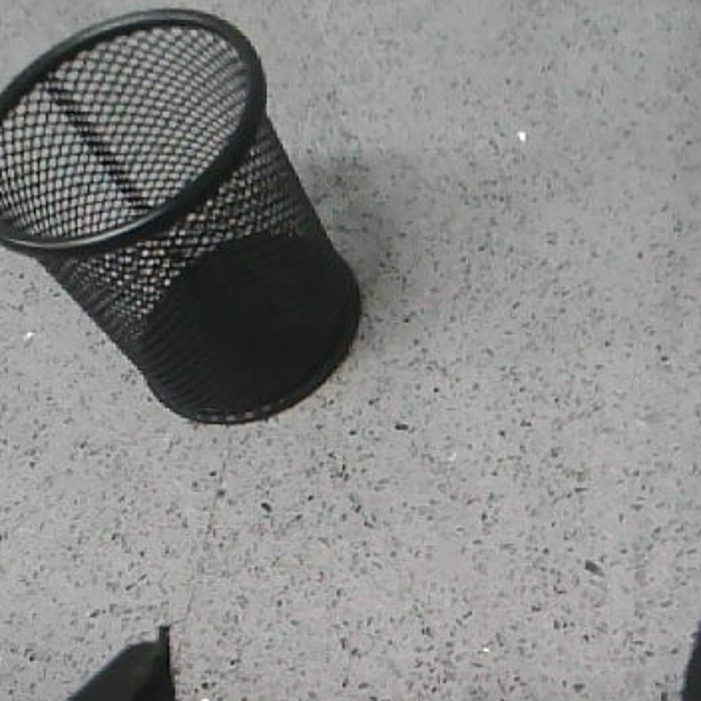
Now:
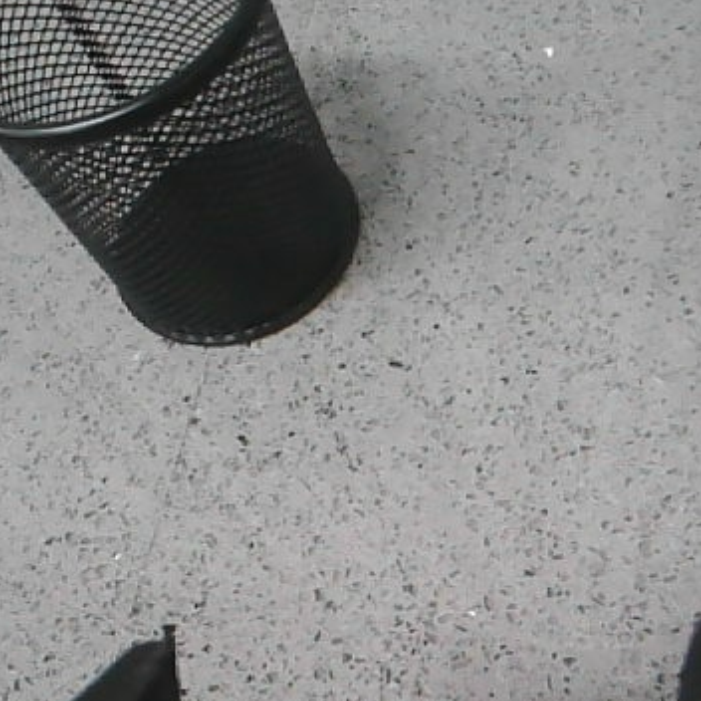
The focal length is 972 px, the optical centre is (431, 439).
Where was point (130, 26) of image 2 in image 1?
[144, 145]
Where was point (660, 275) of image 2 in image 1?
[636, 328]
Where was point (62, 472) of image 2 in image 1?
[103, 550]
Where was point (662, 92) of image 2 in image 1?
[626, 164]
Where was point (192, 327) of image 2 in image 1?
[214, 408]
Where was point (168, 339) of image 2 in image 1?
[193, 421]
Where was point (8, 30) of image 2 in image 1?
[38, 158]
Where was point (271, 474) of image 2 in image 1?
[294, 537]
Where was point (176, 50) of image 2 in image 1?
[186, 163]
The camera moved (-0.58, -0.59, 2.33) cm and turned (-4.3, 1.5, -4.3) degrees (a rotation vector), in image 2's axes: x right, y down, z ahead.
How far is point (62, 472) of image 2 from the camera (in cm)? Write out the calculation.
In image 1: (103, 550)
Lens distortion: small
Corrected for the turn = (103, 550) rotated by (4.3, -1.5, 4.3) degrees = (71, 451)
Parallax in y = 451 − 472 = -21 px
Pixels from centre = 451 − 439 = 12 px
Depth = (focal length × move down − pixels from centre × move ahead) ÷ parallax = (972 × (-0.59) − 12 × 2.33) ÷ (-21) = (-573.48 − 27.96) ÷ (-21) = -601.44 ÷ (-21) = 28.6 cm
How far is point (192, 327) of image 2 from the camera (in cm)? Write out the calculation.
In image 1: (214, 408)
Lens distortion: small
Corrected for the turn = (214, 408) rotated by (4.3, -1.5, 4.3) degrees = (192, 317)
Parallax in y = 317 − 327 = -10 px
Pixels from centre = 317 − 439 = -122 px
Depth = (focal length × move down − pixels from centre × move ahead) ÷ parallax = (972 × (-0.59) − (-122) × 2.33) ÷ (-10) = (-573.48 − (-284.26)) ÷ (-10) = -289.22 ÷ (-10) = 28.9 cm
